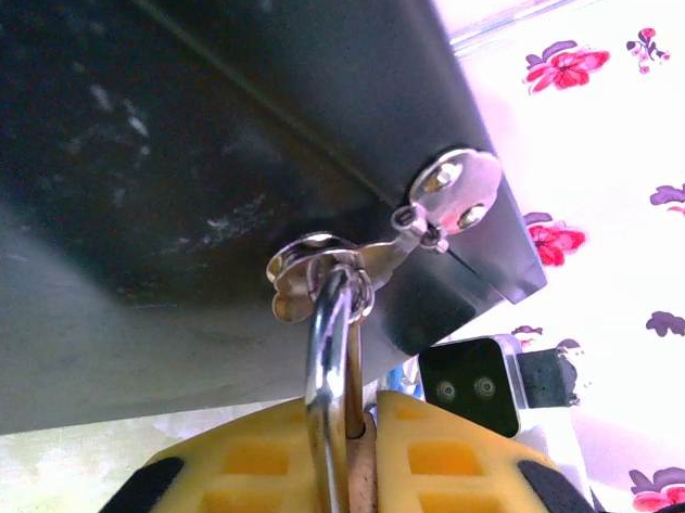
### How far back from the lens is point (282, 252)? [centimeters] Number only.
7.2

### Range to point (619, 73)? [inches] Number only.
24.0

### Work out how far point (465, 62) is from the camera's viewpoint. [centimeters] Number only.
72.8

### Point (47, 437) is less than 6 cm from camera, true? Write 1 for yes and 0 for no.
0

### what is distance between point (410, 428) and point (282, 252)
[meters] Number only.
0.037

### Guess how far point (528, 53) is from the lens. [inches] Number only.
26.7

